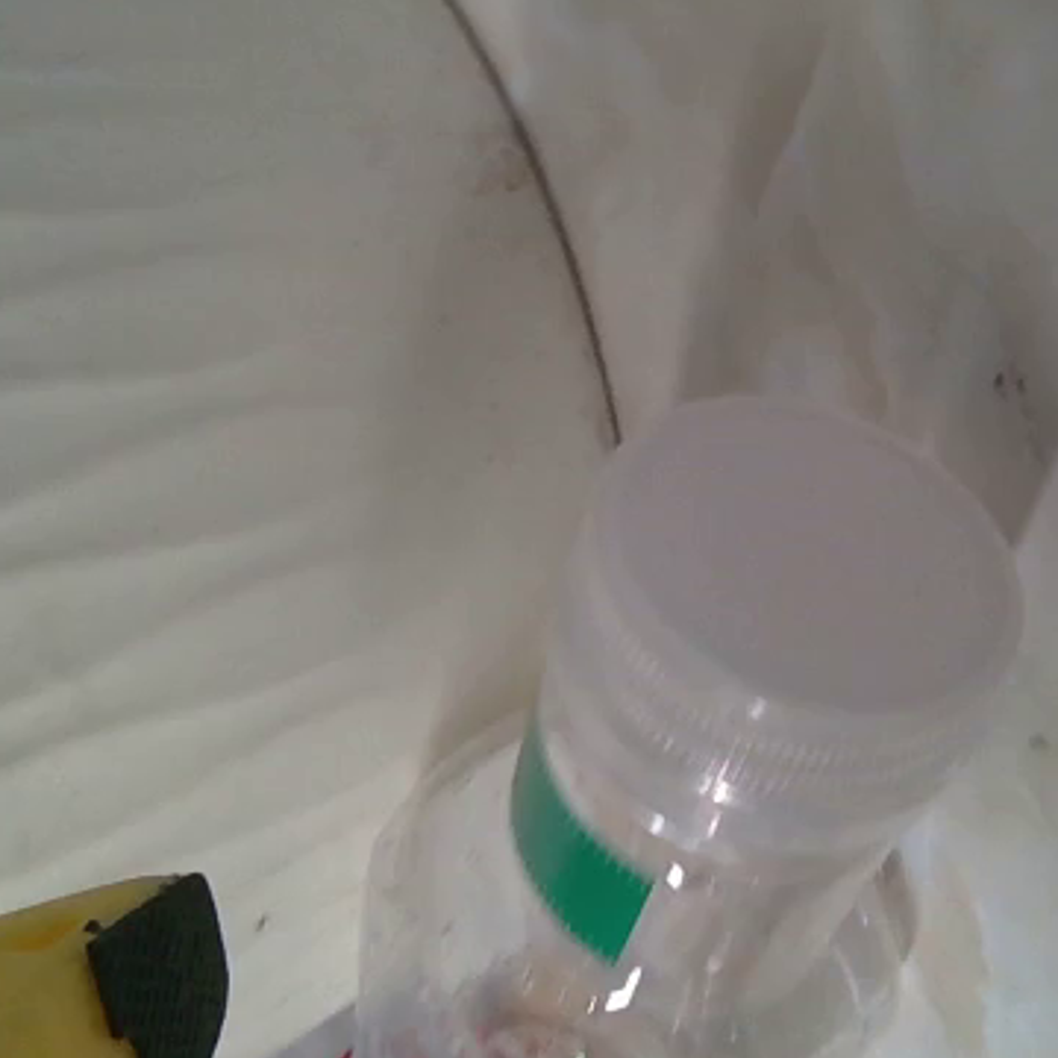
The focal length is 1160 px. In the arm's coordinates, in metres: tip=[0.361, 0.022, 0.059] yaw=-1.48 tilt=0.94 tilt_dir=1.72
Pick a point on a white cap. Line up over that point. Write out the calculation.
White cap: at (789, 624)
Where the gripper would land: (821, 859)
Offset right in the picture ≈ -0.006 m
Offset up in the picture ≈ 0.021 m
Picture right, in the arm's axes = (cos(yaw), sin(yaw)) = (cos(-1.48), sin(-1.48)) = (0.091, -0.996)
Picture up, in the arm's axes = (-sin(yaw), cos(yaw)) = (0.996, 0.091)
Move = offset right × picture right + offset up × picture up = -0.006 × (0.091, -0.996) + 0.021 × (0.996, 0.091) = (0.020, 0.008) m
Target = tip + move = (0.361, 0.022) + (0.020, 0.008) = (0.381, 0.030) m
Length of the move = √(0.020² + 0.008²) = 0.022 m
Lined up already (within 0.02 m)? 0.022 ≥ 0.02, so no
